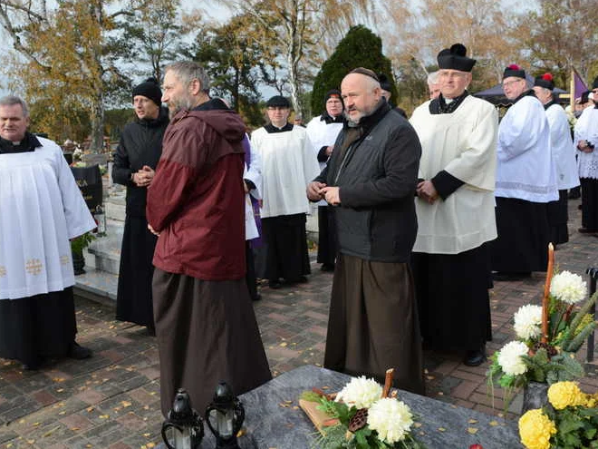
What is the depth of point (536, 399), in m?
2.205
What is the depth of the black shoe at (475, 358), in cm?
407.4
